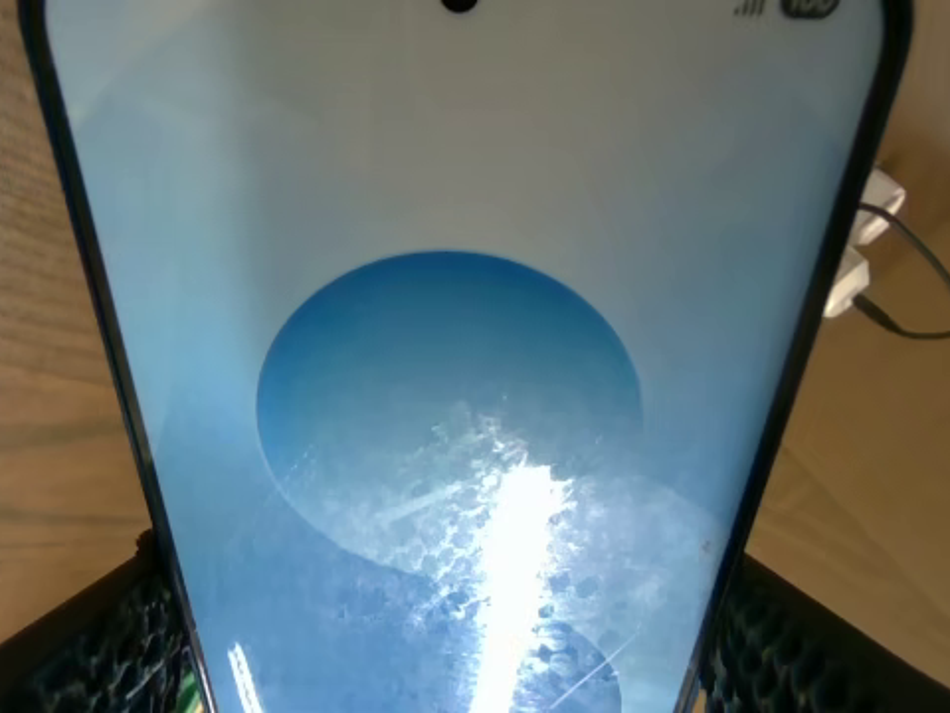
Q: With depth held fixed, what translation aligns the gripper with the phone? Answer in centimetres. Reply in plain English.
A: You'd go 0.2 cm to the right and 5.5 cm up.
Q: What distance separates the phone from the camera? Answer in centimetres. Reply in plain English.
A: I'd say 6.8 cm.
